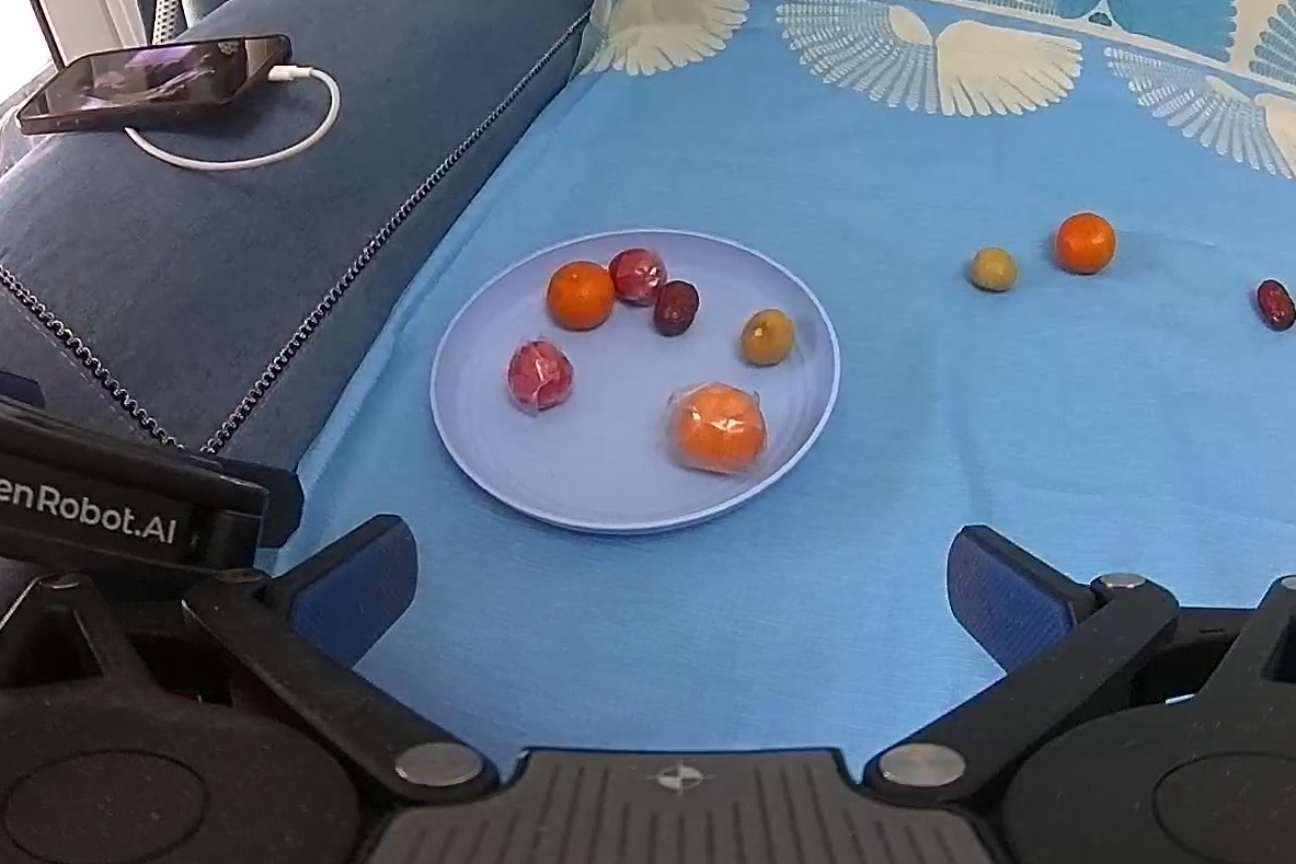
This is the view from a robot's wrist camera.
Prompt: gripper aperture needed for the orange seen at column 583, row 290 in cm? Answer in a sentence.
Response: Edge to edge, the orange seen at column 583, row 290 spans 3.8 centimeters.

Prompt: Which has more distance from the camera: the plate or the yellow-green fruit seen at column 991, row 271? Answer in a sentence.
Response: Of the two, the yellow-green fruit seen at column 991, row 271 and the plate, the farther is the yellow-green fruit.

